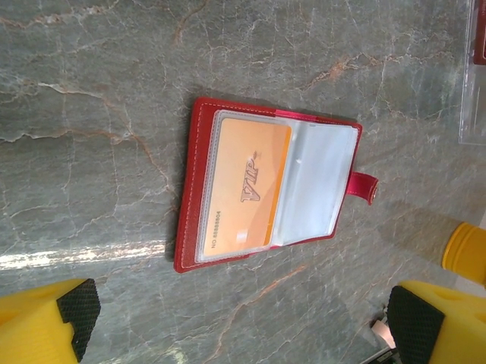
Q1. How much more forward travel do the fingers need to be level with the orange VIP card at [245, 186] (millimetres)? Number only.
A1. 99

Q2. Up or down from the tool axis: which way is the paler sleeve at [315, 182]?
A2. down

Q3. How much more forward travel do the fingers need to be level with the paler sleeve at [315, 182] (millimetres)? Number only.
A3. 137

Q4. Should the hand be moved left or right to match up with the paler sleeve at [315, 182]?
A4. right

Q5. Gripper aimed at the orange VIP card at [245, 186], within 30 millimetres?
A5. yes

